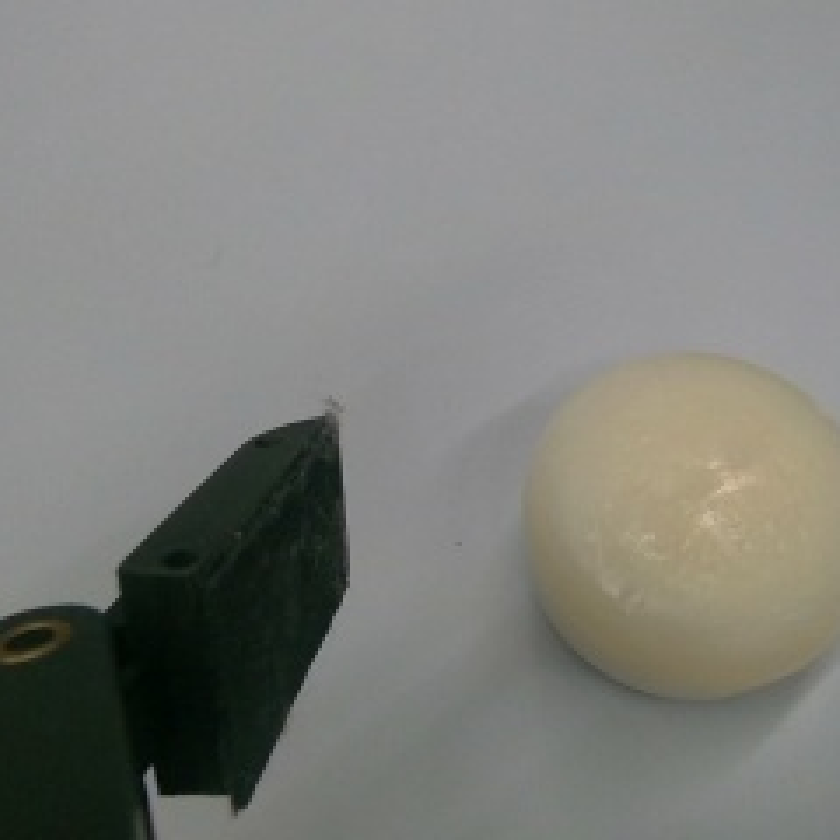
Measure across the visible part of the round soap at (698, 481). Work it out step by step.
True size ≈ 6.7 cm
Opposite edges: (698, 355), (698, 698)
Size in pixels = 698 - 355 = 343 px
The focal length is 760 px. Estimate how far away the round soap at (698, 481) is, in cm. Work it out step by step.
Depth = focal length · true size / size in pixels = 760 · 6.7 / 343 = 14.8 cm
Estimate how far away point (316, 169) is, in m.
0.238
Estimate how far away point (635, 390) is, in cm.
15.1
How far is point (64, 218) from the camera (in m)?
0.222
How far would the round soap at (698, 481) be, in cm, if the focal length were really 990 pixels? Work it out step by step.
Depth = focal length · true size / size in pixels = 990 · 6.7 / 343 = 19.3 cm
